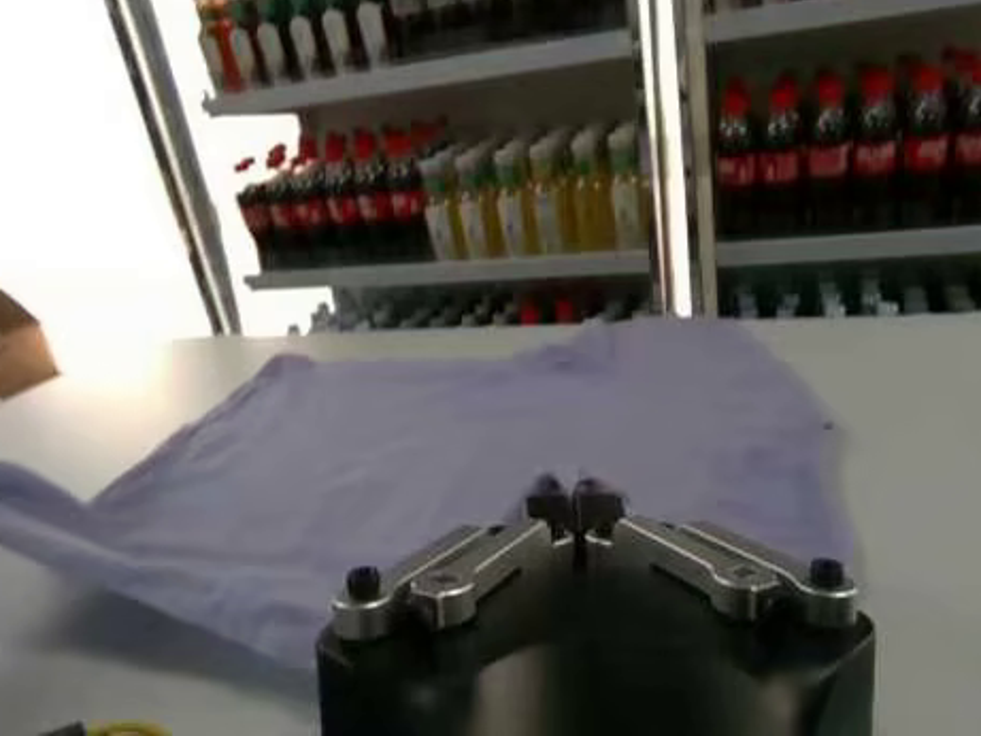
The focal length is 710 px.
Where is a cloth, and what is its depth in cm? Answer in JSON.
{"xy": [350, 458], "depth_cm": 57.3}
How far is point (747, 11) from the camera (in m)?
1.054
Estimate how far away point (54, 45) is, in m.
2.190
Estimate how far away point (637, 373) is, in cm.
63.0
